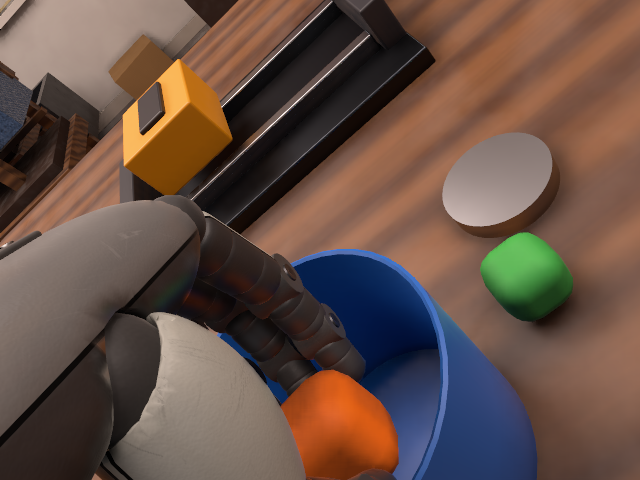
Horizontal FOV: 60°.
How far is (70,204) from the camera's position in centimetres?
69.4

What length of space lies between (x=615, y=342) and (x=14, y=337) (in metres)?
0.21

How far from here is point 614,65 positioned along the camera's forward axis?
27.6cm

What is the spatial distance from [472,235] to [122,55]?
357.1 cm

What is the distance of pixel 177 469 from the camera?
2.89 inches

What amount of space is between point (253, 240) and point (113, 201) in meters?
0.28

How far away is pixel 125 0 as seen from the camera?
322.5cm

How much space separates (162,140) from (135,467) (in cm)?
35.2

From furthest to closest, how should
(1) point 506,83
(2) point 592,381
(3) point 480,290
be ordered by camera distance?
(1) point 506,83, (3) point 480,290, (2) point 592,381

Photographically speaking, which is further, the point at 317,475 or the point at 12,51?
the point at 12,51

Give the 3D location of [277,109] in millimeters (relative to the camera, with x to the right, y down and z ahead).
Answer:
(-35, -106, 447)

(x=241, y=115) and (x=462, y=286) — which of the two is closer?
(x=462, y=286)

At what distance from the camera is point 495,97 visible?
0.32 metres

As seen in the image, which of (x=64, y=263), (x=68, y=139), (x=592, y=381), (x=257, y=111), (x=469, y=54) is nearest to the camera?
(x=64, y=263)

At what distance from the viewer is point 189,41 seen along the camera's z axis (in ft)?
11.36

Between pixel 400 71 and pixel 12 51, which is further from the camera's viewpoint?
pixel 12 51

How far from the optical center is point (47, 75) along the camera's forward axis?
3.13 m

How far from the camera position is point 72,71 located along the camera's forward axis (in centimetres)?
337.5

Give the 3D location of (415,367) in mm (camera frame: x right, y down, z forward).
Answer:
(43, 58, 250)

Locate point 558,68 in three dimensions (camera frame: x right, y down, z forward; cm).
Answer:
(12.9, -9.3, 29.8)

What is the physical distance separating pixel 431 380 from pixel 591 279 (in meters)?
0.08

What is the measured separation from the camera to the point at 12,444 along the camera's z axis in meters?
0.06

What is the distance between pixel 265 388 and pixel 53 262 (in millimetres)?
36
